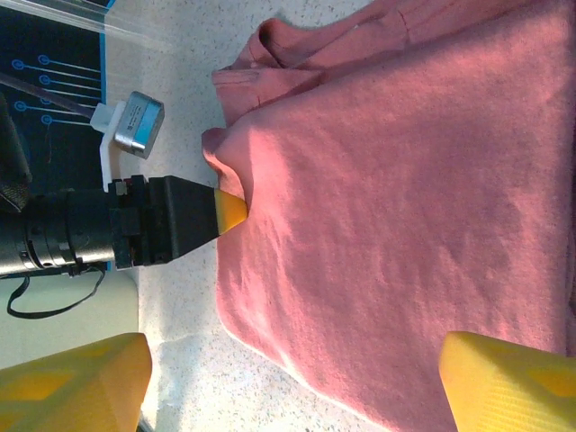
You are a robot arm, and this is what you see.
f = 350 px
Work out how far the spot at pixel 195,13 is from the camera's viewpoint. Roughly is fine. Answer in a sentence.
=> The depth of the spot at pixel 195,13 is 38 cm.
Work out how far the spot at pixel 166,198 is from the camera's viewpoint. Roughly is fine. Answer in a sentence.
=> The depth of the spot at pixel 166,198 is 24 cm.
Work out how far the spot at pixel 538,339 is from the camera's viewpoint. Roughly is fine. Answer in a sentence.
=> The depth of the spot at pixel 538,339 is 14 cm.
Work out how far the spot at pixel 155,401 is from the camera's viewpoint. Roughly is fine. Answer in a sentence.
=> The depth of the spot at pixel 155,401 is 52 cm.
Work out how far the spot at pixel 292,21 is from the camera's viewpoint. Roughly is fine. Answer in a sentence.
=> The depth of the spot at pixel 292,21 is 26 cm.
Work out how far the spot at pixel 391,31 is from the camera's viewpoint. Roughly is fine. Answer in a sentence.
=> The depth of the spot at pixel 391,31 is 19 cm.
